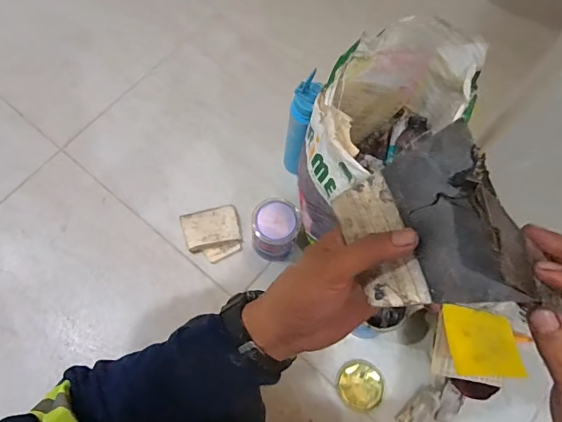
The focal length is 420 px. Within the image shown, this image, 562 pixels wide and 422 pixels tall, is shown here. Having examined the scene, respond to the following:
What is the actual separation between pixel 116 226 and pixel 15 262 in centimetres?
25.1

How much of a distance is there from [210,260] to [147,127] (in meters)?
0.415

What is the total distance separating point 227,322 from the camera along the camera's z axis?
340 mm

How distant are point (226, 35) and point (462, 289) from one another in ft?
3.843

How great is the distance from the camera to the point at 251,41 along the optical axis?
1.270 meters

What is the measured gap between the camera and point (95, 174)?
103.1 cm

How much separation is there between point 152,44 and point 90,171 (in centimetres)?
44.4

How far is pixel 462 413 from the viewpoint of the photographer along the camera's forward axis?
0.852m

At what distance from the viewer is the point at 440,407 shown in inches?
34.34

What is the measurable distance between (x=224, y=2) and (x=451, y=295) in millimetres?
1272

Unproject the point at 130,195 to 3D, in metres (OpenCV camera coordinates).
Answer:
(-0.372, -0.037, 1.002)

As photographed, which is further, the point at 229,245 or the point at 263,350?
the point at 229,245

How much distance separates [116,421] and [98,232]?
0.705m

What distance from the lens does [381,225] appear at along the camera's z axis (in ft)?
0.976

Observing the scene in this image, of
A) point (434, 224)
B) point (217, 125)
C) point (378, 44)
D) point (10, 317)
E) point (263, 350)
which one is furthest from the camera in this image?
point (217, 125)

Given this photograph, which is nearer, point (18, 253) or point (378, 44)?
point (378, 44)

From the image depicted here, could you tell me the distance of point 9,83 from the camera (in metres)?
1.112

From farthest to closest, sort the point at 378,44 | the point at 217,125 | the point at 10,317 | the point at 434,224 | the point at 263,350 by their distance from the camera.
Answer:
the point at 217,125
the point at 10,317
the point at 378,44
the point at 263,350
the point at 434,224

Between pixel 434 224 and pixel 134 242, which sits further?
pixel 134 242

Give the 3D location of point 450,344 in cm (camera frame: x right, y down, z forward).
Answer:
(30.4, 24.4, 78.6)

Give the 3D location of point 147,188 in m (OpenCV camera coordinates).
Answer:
(-0.332, -0.055, 1.014)

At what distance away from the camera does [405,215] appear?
28.8 cm

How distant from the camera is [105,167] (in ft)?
3.424
